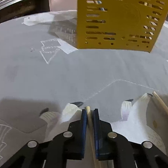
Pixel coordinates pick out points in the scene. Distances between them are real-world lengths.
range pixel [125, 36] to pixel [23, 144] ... 21.8 cm
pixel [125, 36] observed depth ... 17.5 cm
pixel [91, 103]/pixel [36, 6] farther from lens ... pixel [36, 6]
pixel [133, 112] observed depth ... 12.9 cm
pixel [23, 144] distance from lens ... 10.4 cm
